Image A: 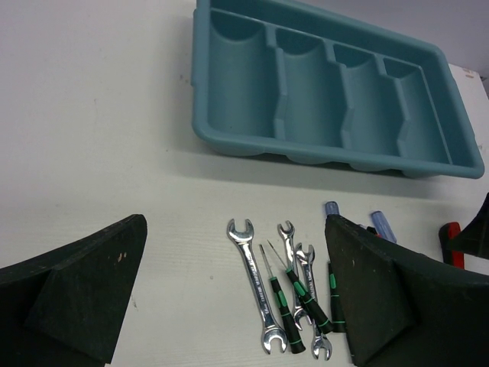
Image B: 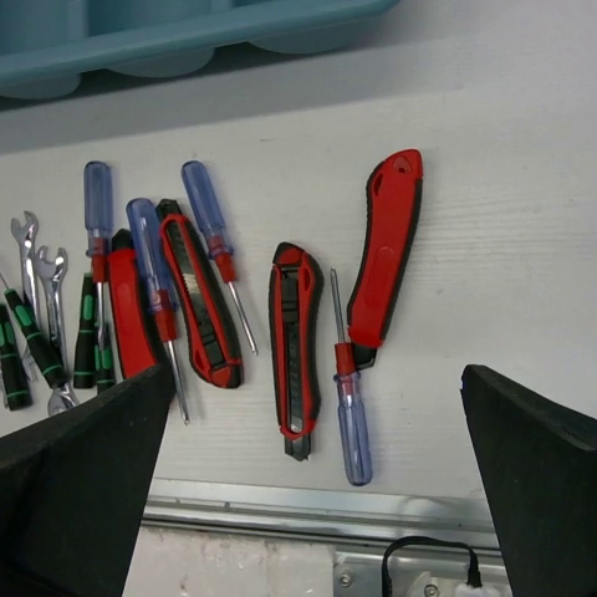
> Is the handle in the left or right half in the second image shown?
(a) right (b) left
b
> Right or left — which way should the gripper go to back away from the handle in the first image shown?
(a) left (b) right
a
